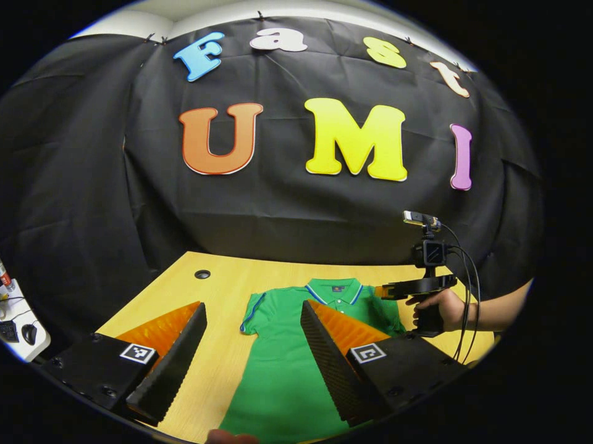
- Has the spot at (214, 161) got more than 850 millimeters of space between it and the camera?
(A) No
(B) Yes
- (A) No
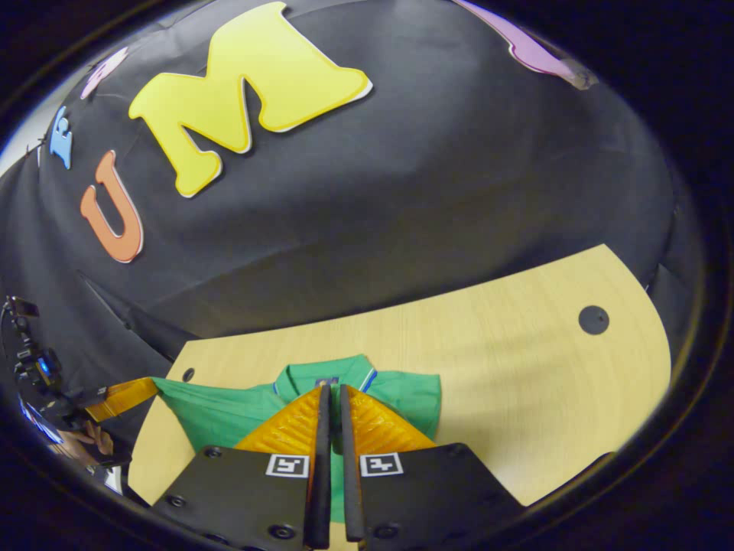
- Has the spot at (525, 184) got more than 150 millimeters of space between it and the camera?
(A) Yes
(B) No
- (A) Yes
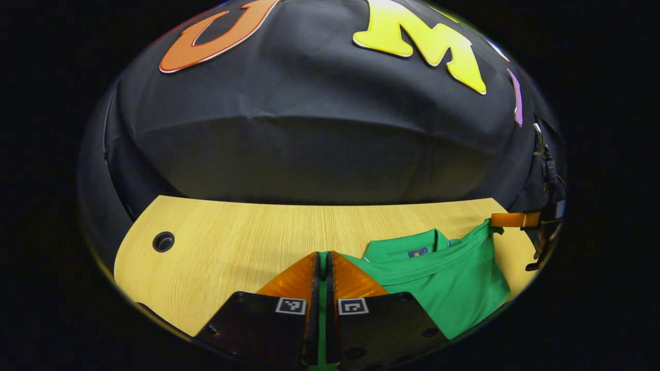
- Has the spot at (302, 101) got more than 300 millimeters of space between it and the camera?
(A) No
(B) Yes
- (A) No
